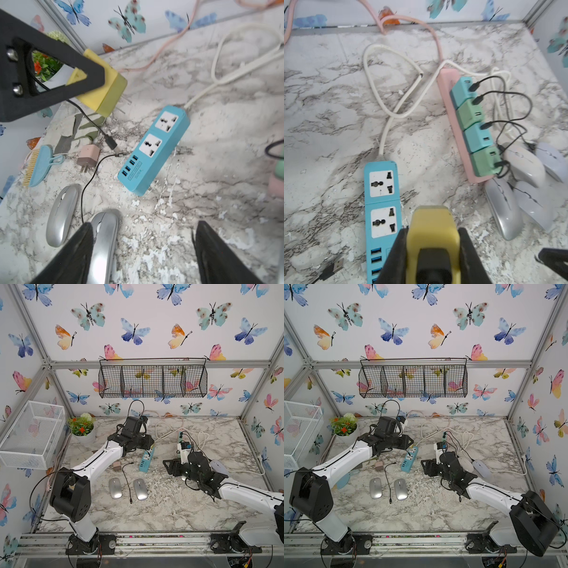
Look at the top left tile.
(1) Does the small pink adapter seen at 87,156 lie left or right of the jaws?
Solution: left
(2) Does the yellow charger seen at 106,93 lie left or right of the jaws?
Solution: left
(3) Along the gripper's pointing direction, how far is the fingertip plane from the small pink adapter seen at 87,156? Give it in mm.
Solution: 239 millimetres
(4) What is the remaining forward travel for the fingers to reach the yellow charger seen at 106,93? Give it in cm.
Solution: 8.6 centimetres
